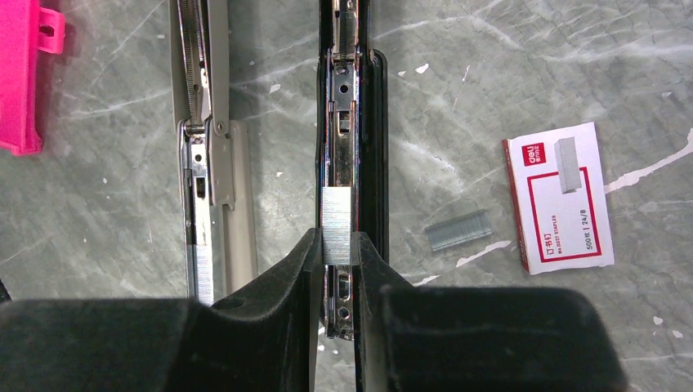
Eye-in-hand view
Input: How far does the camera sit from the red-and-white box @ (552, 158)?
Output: 167 mm
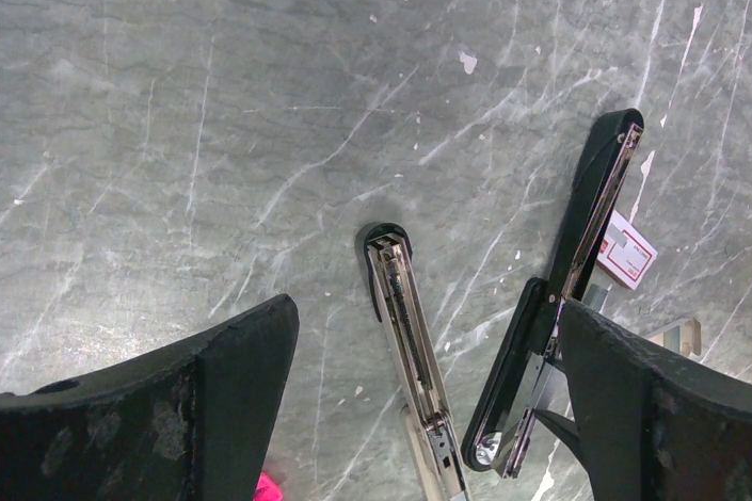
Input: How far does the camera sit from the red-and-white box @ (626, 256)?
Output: 368 mm
